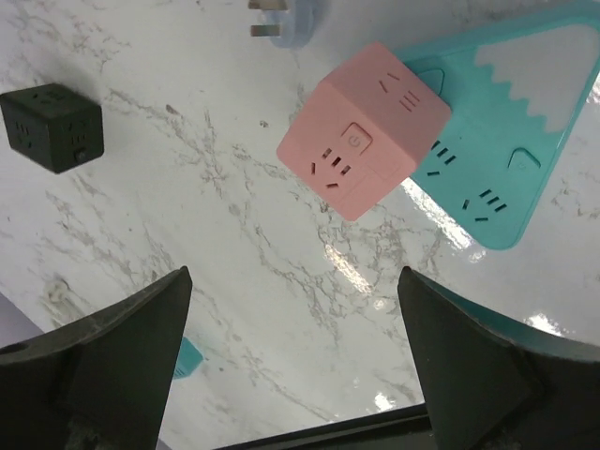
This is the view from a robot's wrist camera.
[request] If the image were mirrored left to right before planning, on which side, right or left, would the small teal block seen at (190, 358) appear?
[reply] right
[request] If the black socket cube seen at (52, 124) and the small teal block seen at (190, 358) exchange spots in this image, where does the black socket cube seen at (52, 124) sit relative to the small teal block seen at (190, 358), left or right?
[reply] right
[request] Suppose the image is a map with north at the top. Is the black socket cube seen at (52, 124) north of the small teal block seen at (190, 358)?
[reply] yes
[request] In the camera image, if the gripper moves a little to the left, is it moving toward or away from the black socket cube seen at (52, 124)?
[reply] toward
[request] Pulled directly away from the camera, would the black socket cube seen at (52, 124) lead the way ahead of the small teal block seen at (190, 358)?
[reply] no
